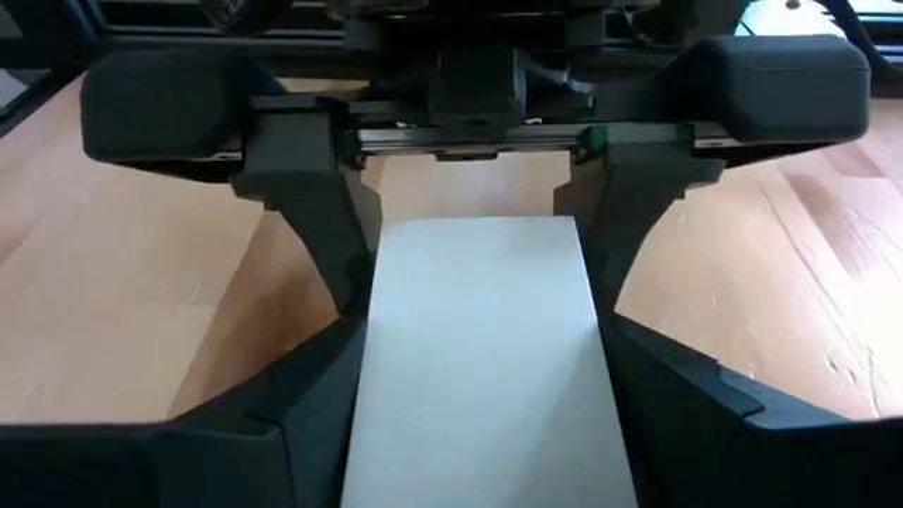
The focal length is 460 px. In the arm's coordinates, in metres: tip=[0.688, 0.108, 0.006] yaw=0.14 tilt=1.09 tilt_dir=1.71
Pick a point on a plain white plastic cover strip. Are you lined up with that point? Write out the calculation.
Plain white plastic cover strip: at (487, 431)
Spot straight below the gripper: (495, 332)
Offset right in the picture: about -0.004 m
Offset up in the picture: about -0.027 m
Picture right, in the arm's axes = (cos(yaw), sin(yaw)) = (cos(0.14), sin(0.14)) = (0.990, 0.140)
Picture up, in the arm's axes = (-sin(yaw), cos(yaw)) = (-0.140, 0.990)
Move = offset right * picture right + offset up * picture up = -0.004 * (0.990, 0.140) + (-0.027) * (-0.140, 0.990) = (0.000, -0.027) m
Target = tip + move = (0.688, 0.108) + (0.000, -0.027) = (0.688, 0.081) m
Distance to move = sqrt(0.000^2 + (-0.027)^2) = 0.027 m
Lined up (within 0.02 m)? 0.027 >= 0.02, so no
